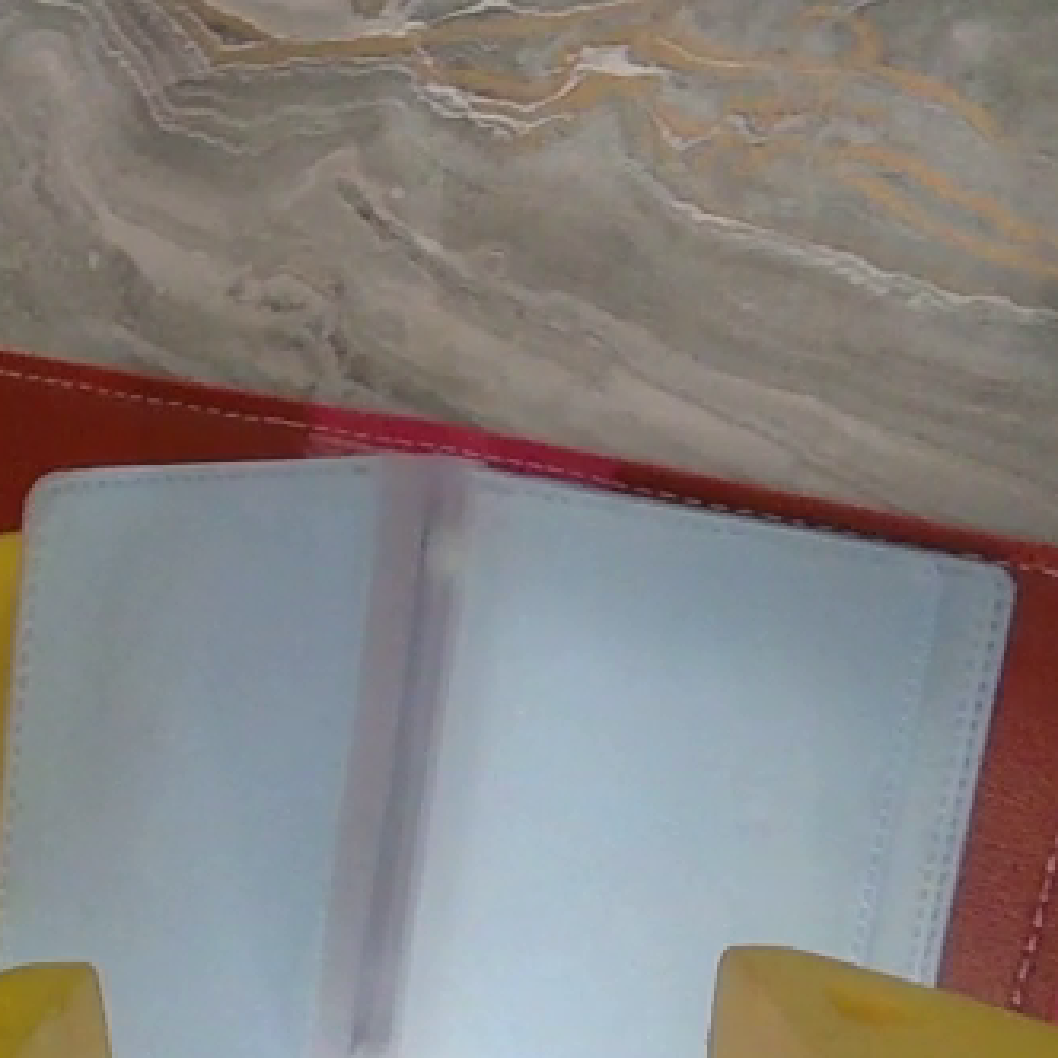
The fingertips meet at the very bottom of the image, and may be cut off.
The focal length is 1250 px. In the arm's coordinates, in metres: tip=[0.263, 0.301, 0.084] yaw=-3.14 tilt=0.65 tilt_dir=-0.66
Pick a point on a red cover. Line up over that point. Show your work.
Red cover: at (27, 415)
Where the gripper would land: (689, 805)
Offset right in the image ≈ -0.107 m
Offset up in the image ≈ 0.050 m
Image right, in the arm's axes = (cos(yaw), sin(yaw)) = (cos(-3.14), sin(-3.14)) = (-1.000, -0.002)
Image up, in the arm's axes = (-sin(yaw), cos(yaw)) = (0.002, -1.000)
Move = offset right × image right + offset up × image up = -0.107 × (-1.000, -0.002) + 0.050 × (0.002, -1.000) = (0.107, -0.050) m
New position = tip + move = (0.263, 0.301) + (0.107, -0.050) = (0.370, 0.251) m
Distance to move = √(0.107² + (-0.050)²) = 0.118 m
Lined up already (within 0.02 m)? 0.118 ≥ 0.02, so no
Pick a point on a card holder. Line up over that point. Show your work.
Card holder: at (415, 763)
Where the gripper would land: (689, 805)
Offset right in the image ≈ -0.035 m
Offset up in the image ≈ 0.002 m
Image right, in the arm's axes = (cos(yaw), sin(yaw)) = (cos(-3.14), sin(-3.14)) = (-1.000, -0.002)
Image up, in the arm's axes = (-sin(yaw), cos(yaw)) = (0.002, -1.000)
Move = offset right × image right + offset up × image up = -0.035 × (-1.000, -0.002) + 0.002 × (0.002, -1.000) = (0.035, -0.002) m
New position = tip + move = (0.263, 0.301) + (0.035, -0.002) = (0.298, 0.299) m
Distance to move = √(0.035² + (-0.002)²) = 0.035 m
Lined up already (within 0.02 m)? 0.035 ≥ 0.02, so no
